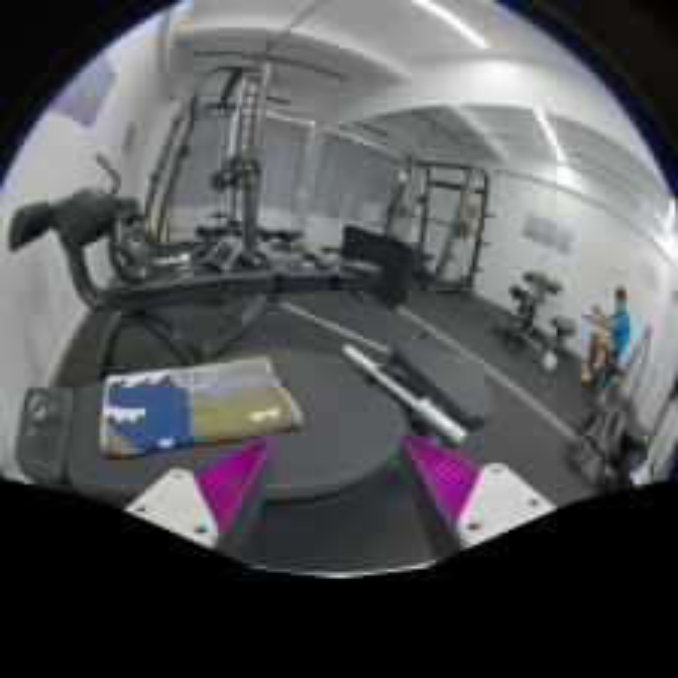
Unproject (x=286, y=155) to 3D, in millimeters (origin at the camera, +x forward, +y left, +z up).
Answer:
(3895, 963, 3292)

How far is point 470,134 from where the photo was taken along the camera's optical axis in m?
3.215

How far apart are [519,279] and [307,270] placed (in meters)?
4.527

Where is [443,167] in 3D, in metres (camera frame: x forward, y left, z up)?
(4.161, -2.071, 3.376)

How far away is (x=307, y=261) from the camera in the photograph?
111.6cm

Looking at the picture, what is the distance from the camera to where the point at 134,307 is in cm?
66.0

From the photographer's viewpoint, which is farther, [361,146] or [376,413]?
[361,146]

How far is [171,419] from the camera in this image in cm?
35.9

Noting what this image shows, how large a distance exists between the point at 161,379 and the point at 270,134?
4873mm

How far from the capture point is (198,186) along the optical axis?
3.439 m

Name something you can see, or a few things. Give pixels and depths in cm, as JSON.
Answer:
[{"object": "dark worktop", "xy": [319, 410], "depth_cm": 48.9}, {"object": "towel", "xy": [201, 404], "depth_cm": 40.8}]

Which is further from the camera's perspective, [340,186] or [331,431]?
[340,186]

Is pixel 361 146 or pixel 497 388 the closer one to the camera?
pixel 497 388

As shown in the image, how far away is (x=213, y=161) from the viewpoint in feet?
10.891

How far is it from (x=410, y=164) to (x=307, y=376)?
5154 mm

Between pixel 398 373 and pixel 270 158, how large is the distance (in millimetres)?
4711

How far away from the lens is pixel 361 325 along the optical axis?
225.2cm

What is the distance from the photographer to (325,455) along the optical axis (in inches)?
15.63
